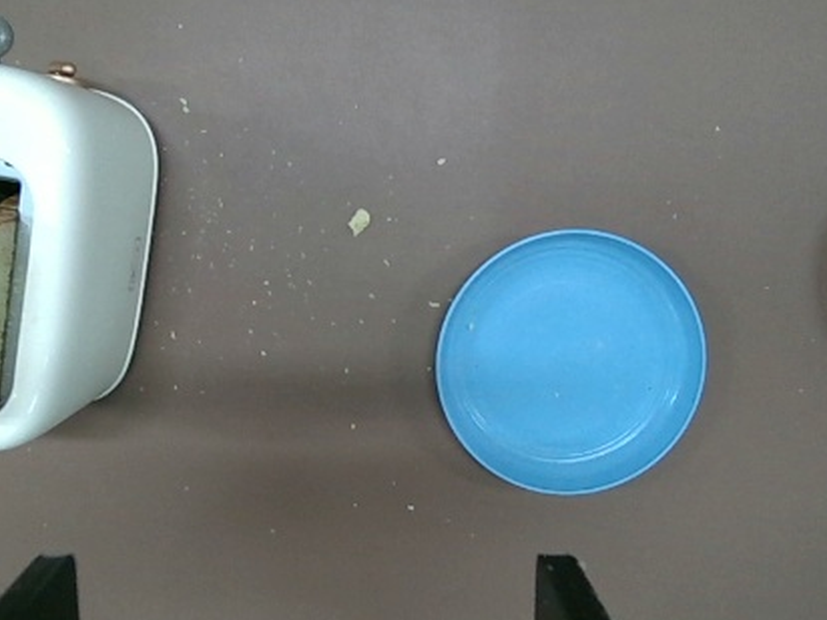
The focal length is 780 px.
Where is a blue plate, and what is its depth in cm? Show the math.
Location: (573, 354)
Opposite edges: (438, 362), (705, 362)
Span in the image = 705 - 438 = 267 px
Real span ~ 19.7 cm
Depth = focal length * real span / span in the image = 780 * 19.7 / 267 = 57.6 cm
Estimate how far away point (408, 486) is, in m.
0.606
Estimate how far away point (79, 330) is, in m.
0.464
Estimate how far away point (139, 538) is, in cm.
61.4
